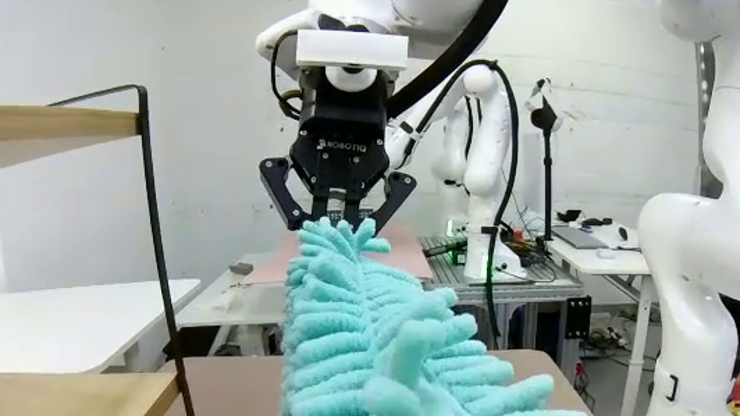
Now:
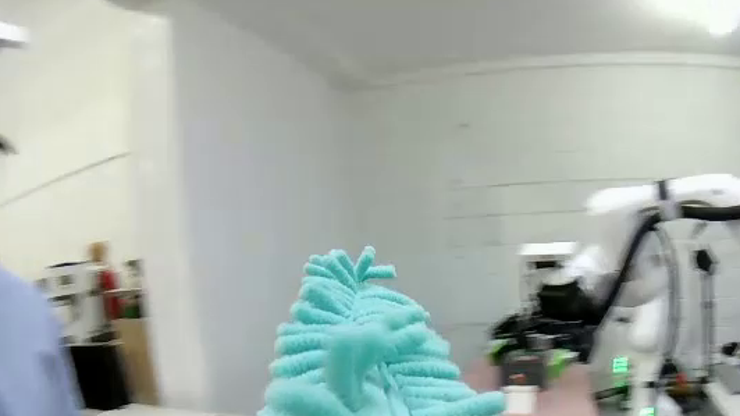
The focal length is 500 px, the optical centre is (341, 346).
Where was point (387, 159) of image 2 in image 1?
[203, 34]
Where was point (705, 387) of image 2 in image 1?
[547, 243]
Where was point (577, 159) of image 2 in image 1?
hidden
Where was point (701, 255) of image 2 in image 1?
[538, 114]
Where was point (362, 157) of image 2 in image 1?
[176, 34]
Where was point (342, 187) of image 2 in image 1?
[154, 64]
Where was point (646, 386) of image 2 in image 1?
[481, 232]
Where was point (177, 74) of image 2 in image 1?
out of view
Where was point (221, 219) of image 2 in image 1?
[20, 85]
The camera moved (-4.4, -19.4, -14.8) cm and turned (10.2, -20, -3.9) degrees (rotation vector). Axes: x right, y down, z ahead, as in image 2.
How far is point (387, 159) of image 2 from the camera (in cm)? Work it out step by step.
Same point in image 1: (203, 34)
Lens distortion: too large to triangulate
Depth by eye ≈ 318.0 cm
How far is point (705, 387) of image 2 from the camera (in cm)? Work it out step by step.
Same point in image 1: (547, 243)
Lens distortion: too large to triangulate
Depth by eye ≈ 166.7 cm
